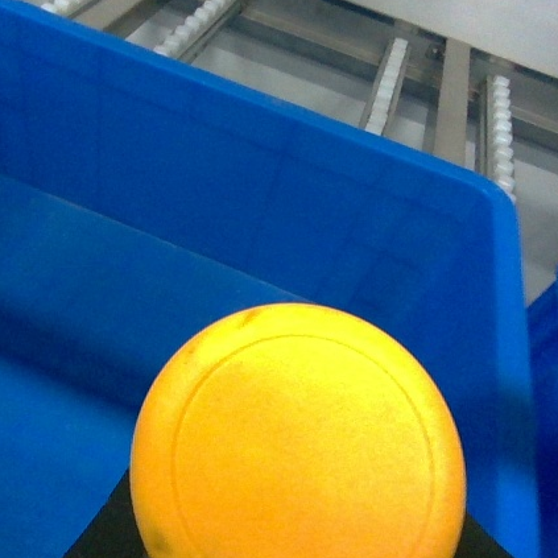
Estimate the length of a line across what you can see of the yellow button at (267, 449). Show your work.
Real span ≈ 4.1 cm
Opposite edges: (132, 449), (462, 449)
Apparent span = 462 - 132 = 330 px
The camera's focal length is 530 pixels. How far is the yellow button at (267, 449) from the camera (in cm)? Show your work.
Depth = focal length * real span / apparent span = 530 * 4.1 / 330 = 6.6 cm
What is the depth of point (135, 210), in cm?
43.5
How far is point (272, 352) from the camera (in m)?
0.07
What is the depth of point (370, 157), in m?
0.33
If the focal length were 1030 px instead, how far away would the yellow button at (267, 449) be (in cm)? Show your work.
Depth = focal length * real span / apparent span = 1030 * 4.1 / 330 = 12.8 cm
